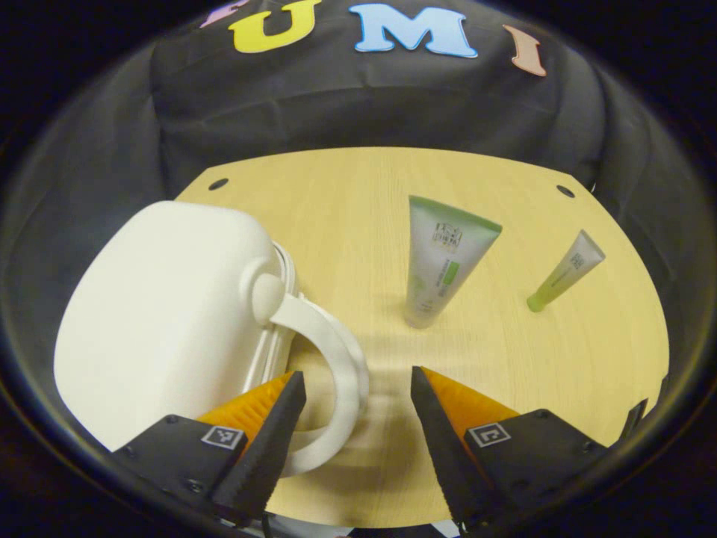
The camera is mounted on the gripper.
Operator: Estimate the camera's range to the table @ (342, 195).
Robot: Roughly 0.441 m.
Operator: The spot at pixel (511, 221) vs the spot at pixel (279, 117), which is nearer the lens?
Robot: Going with the spot at pixel (511, 221).
Operator: Depth comparison between the spot at pixel (319, 269) and the spot at pixel (304, 176): which is farther?
Robot: The farther one is the spot at pixel (304, 176).
Operator: What's the depth of the spot at pixel (356, 305) in this frame?
Robot: 0.287 m from the camera.
Operator: Need depth of the spot at pixel (511, 315) from the camera.
Robot: Approximately 0.255 m.
Operator: Estimate how far from the lens the spot at pixel (482, 311) is.
Robot: It's 0.265 m away.
Operator: Compute the norm of the vector from the table @ (342, 195) to the spot at pixel (356, 305).
Robot: roughly 0.264 m
Operator: How far is the spot at pixel (319, 269) to the spot at pixel (482, 311)?
Robot: About 0.226 m apart.
